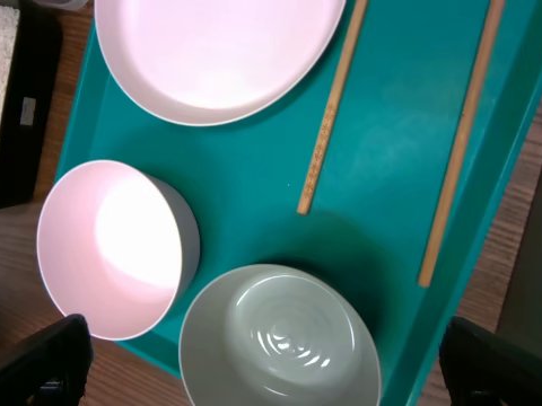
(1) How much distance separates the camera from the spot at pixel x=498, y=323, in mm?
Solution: 217 millimetres
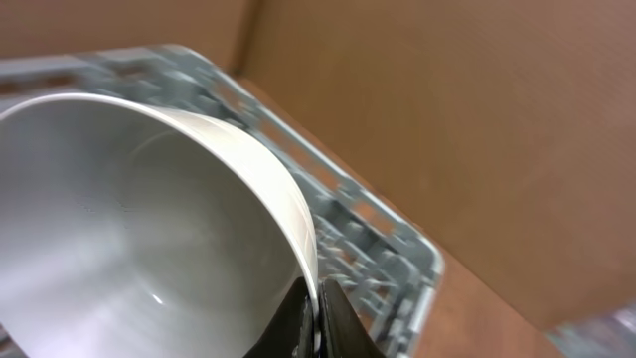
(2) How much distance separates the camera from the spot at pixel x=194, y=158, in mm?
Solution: 128 millimetres
